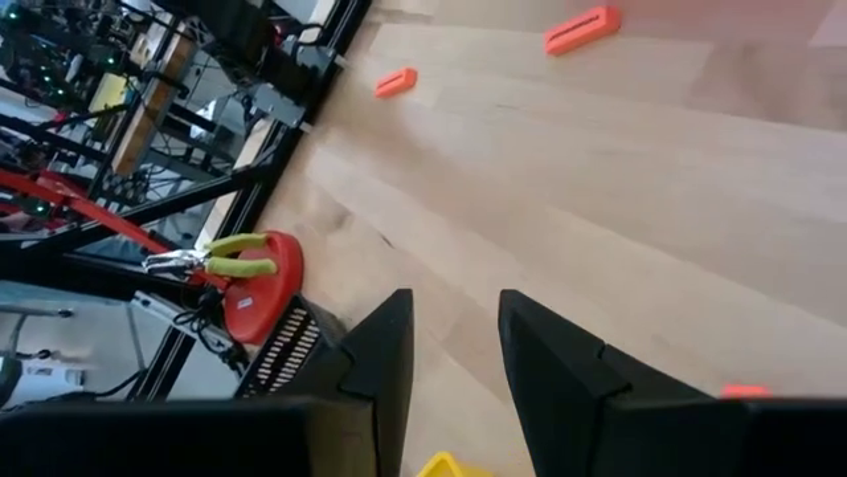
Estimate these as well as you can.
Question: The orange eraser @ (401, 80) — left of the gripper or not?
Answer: Yep

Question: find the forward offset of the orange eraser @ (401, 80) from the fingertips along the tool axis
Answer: 43.0 centimetres

